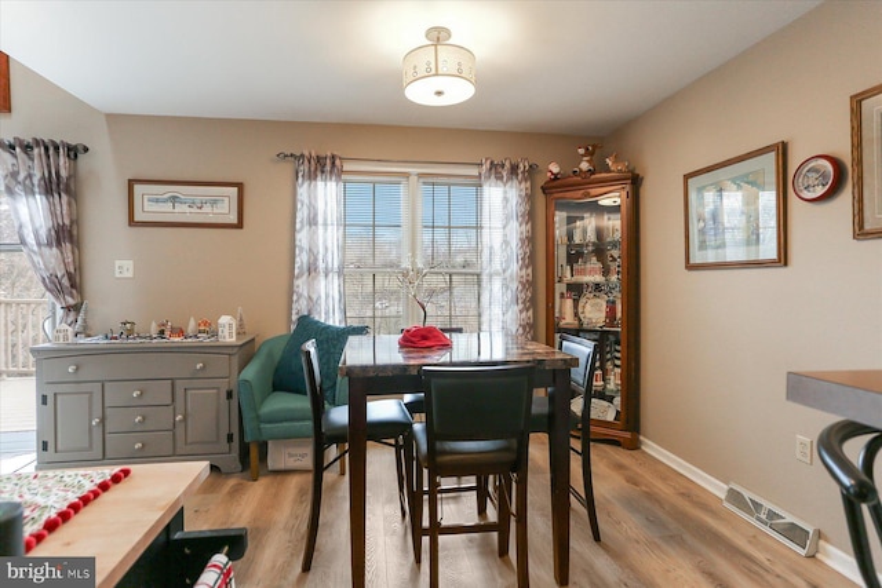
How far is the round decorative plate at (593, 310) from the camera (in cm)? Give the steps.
Endpoints: (592, 293), (592, 327)
Actual span ≈ 27.0 cm
Span in pixels = 327 − 293 = 34 px
Focal length ≈ 450 px
Depth = focal length × actual span ÷ span in pixels = 450 × 27.0 ÷ 34 = 357.4 cm
